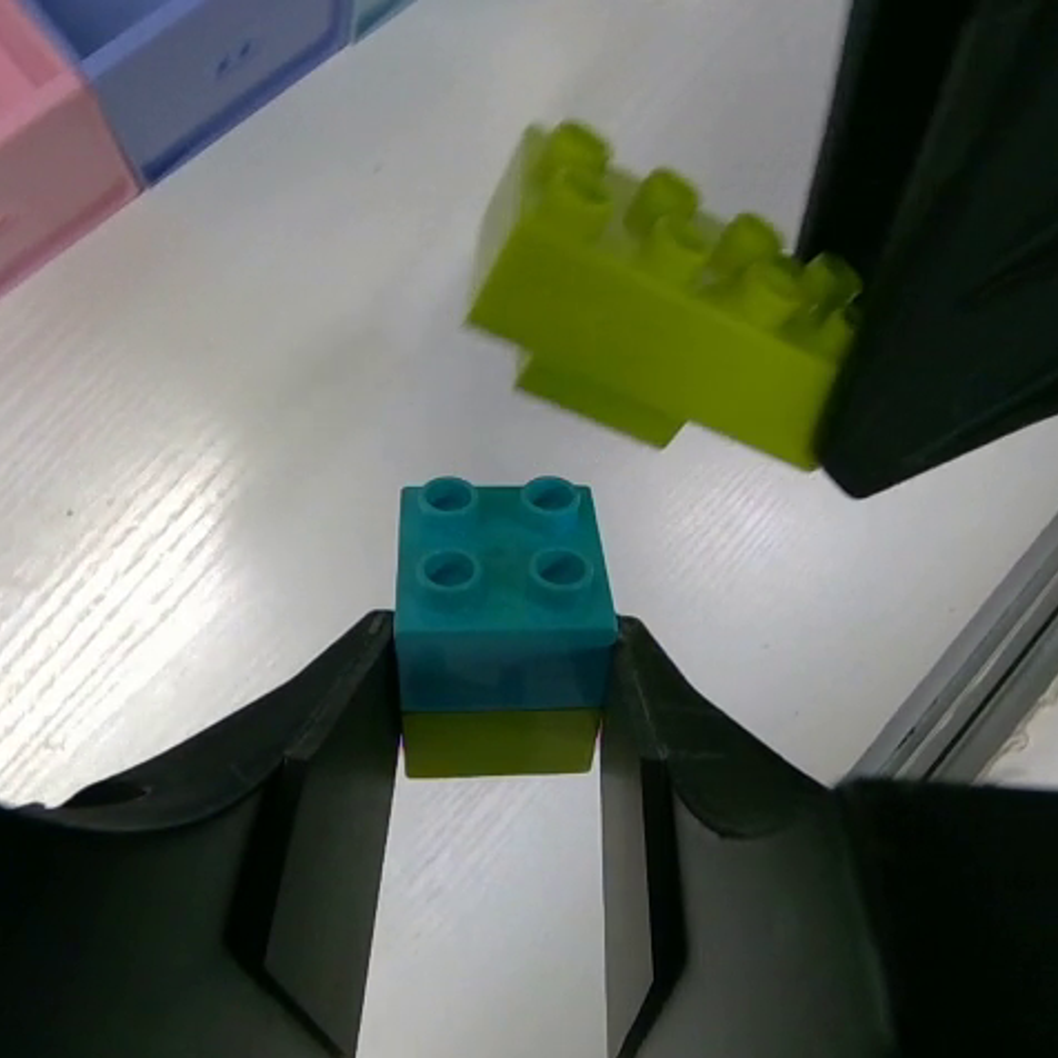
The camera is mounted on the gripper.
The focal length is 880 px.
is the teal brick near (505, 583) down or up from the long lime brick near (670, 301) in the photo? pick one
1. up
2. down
2
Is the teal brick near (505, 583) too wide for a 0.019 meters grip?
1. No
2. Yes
2
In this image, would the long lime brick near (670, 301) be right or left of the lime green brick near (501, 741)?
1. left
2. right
2
